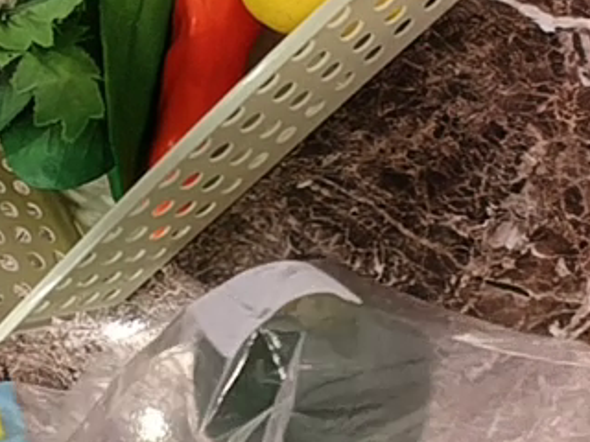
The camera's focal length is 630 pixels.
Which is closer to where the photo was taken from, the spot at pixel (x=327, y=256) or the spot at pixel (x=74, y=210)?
the spot at pixel (x=327, y=256)
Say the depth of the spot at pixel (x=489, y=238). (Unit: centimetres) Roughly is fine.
23 centimetres
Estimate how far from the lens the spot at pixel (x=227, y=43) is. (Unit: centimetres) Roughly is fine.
24 centimetres
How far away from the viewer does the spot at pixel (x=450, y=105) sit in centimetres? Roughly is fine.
24 centimetres
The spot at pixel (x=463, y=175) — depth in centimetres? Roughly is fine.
23 centimetres
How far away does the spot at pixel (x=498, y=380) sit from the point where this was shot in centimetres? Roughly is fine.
21 centimetres
